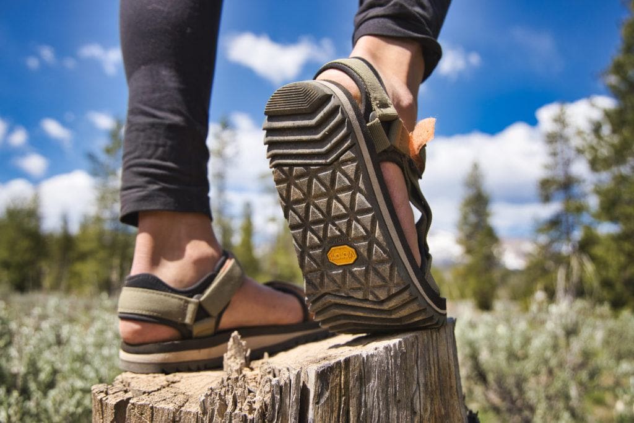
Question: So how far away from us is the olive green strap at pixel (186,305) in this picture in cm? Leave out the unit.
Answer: 61.0

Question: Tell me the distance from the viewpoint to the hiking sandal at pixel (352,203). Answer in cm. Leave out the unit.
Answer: 53.5

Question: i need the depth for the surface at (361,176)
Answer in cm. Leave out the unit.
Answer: 53.1

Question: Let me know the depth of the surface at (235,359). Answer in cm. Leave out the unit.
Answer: 57.3

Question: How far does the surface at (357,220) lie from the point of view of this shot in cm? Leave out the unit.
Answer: 53.4

